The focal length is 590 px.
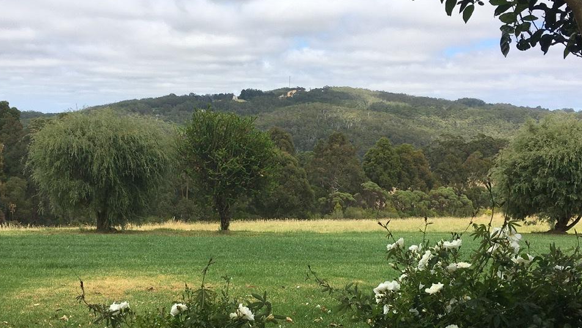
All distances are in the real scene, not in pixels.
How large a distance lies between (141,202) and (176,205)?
872 inches

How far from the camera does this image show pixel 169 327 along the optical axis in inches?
114

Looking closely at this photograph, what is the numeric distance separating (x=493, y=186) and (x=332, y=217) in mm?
16996

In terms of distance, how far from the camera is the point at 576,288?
2.84m

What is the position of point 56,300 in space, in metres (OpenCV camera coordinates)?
(-3.32, 1.93, 8.06)

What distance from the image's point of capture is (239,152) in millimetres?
29274

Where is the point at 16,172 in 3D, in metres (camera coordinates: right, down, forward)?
(-22.97, 0.73, 47.76)

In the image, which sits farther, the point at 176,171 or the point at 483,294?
the point at 176,171

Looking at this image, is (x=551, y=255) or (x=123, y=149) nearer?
(x=551, y=255)

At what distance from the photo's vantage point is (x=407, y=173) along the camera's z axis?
59522 millimetres

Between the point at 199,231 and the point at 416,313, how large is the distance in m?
25.8

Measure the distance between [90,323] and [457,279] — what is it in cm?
478

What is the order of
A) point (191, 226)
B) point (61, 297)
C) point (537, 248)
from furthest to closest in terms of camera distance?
point (191, 226) → point (537, 248) → point (61, 297)

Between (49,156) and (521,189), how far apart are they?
21.7 meters

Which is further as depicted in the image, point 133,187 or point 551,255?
point 133,187

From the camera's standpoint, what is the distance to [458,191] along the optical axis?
193 feet

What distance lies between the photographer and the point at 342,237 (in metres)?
23.9

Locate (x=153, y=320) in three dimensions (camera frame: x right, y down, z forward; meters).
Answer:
(-0.72, 0.82, 3.00)

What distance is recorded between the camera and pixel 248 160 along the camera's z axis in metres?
29.1

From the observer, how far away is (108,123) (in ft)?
88.5

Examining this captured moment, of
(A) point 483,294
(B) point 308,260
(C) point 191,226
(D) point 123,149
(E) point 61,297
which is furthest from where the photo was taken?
(C) point 191,226

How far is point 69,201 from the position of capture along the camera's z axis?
26148 millimetres

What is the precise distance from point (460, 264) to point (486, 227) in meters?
0.25
